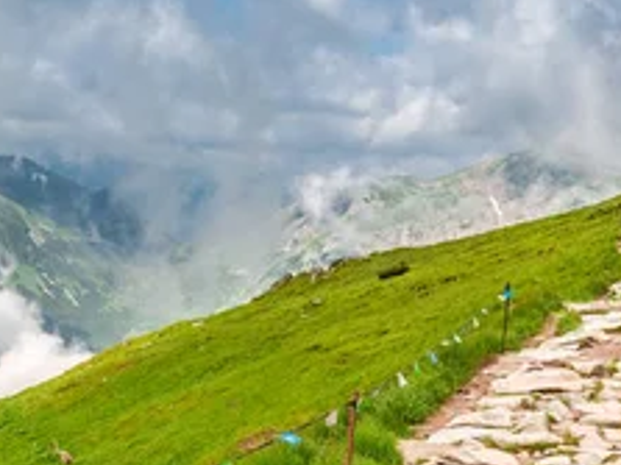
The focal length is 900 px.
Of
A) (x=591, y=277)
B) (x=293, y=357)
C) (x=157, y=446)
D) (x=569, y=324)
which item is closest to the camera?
(x=569, y=324)

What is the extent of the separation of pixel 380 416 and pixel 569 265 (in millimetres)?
39510

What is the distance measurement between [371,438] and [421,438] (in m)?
2.04

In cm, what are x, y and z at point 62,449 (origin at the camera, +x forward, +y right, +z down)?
(7025, -1999, 1766)

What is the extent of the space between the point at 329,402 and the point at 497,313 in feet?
37.4

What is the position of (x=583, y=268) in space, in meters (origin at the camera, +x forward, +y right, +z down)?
(50.40, 13.69, 1.99)

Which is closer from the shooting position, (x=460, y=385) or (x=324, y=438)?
(x=324, y=438)

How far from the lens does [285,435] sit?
16.0 m

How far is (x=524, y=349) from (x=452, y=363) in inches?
134

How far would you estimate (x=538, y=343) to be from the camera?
28.2 m

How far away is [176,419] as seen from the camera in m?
64.5

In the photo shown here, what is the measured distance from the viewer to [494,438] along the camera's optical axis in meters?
17.3

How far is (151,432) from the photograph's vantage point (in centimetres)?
6357

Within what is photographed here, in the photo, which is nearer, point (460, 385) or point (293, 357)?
point (460, 385)

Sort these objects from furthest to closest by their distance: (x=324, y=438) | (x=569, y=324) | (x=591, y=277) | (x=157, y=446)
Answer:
(x=157, y=446), (x=591, y=277), (x=569, y=324), (x=324, y=438)

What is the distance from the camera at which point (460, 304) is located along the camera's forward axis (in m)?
66.6

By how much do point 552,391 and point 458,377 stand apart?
296 centimetres

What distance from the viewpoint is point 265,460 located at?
15.1 meters

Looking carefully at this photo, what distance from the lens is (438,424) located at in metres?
19.4

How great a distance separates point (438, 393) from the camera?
21578mm

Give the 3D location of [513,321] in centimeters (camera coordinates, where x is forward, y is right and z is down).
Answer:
(3246, 665, 309)

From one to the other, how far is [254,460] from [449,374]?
9315 mm

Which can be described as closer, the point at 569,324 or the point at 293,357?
the point at 569,324
